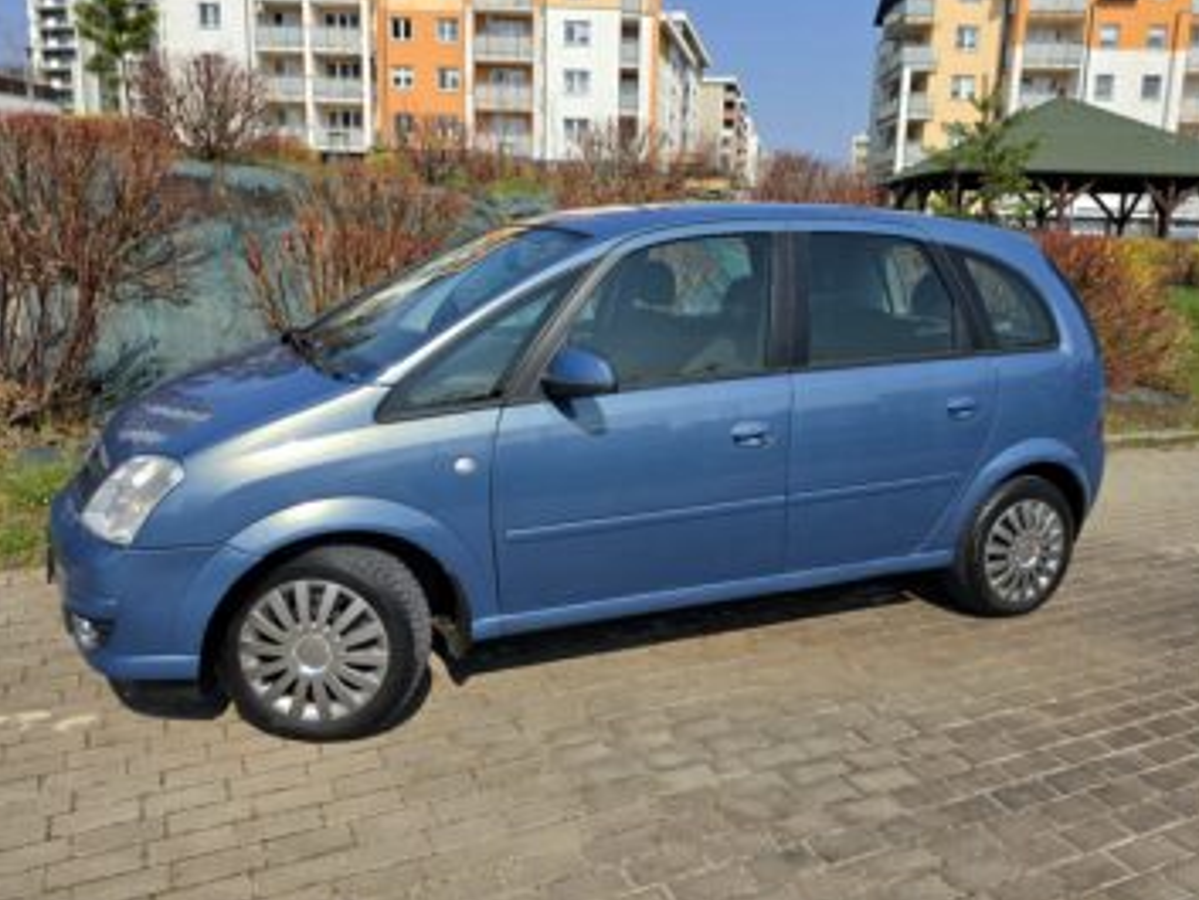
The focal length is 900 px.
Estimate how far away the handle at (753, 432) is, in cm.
296.1
